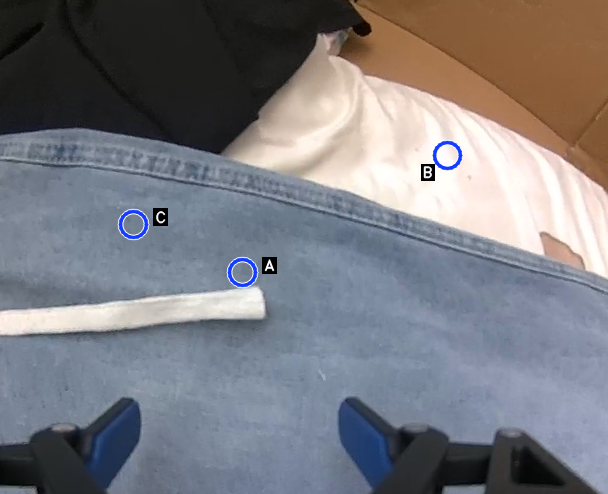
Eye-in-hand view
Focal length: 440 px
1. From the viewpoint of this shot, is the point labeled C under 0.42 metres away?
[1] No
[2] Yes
[2]
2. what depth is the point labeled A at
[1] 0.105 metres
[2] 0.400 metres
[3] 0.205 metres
[3]
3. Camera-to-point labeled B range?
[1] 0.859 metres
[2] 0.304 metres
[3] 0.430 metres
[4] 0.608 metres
[2]
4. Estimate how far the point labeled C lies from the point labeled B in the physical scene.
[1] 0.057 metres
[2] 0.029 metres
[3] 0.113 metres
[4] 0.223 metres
[4]
